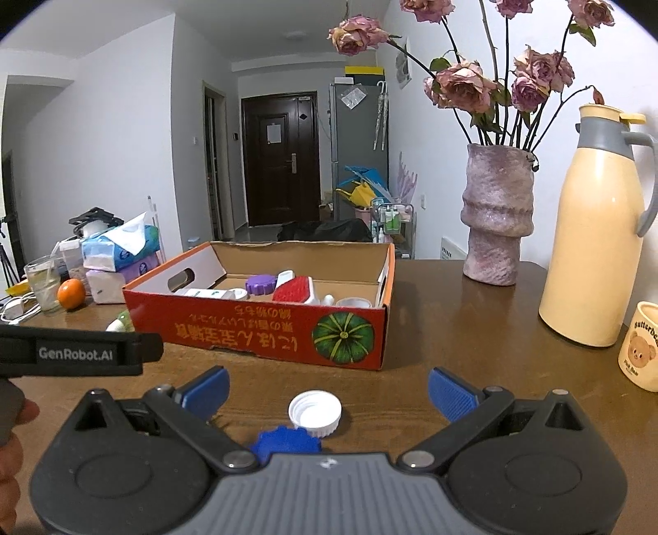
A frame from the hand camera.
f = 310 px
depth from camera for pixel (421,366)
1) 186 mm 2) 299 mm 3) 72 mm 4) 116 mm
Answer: 2) 299 mm
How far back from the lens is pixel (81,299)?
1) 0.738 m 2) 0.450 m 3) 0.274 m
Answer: 2) 0.450 m
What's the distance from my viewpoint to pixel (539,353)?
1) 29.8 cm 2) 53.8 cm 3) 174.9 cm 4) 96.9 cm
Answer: 1) 29.8 cm
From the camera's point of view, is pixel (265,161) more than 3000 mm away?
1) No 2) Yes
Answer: 2) Yes
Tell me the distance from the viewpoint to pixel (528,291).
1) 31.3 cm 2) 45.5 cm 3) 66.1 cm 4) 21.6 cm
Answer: 2) 45.5 cm
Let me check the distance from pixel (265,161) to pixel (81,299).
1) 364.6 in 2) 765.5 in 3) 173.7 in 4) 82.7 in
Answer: 3) 173.7 in
